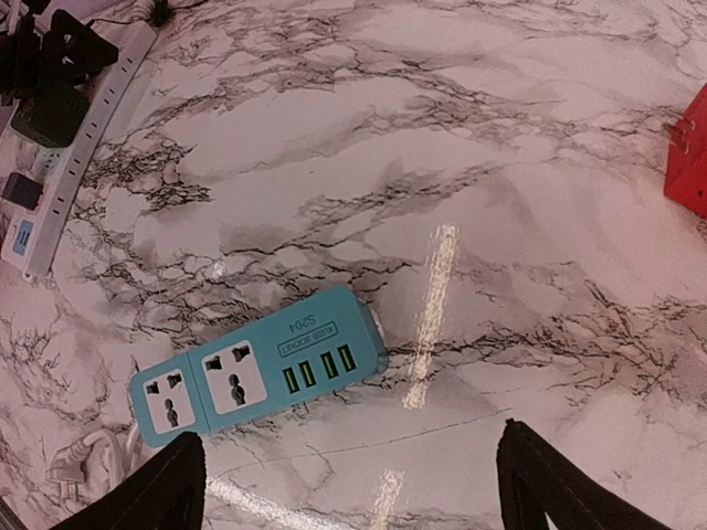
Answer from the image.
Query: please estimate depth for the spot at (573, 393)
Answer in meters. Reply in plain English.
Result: The z-distance from the camera to the spot at (573, 393) is 0.17 m.
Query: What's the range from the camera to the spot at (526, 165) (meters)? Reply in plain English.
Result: From the lens, the spot at (526, 165) is about 0.21 m away.
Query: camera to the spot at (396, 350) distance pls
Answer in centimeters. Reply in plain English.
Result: The camera is separated from the spot at (396, 350) by 21 cm.
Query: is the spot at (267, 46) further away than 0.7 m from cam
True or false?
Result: False.
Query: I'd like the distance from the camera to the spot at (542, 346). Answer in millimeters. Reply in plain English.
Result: Along the camera's viewing axis, the spot at (542, 346) is 186 mm out.
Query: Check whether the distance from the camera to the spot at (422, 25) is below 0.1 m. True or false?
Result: False.
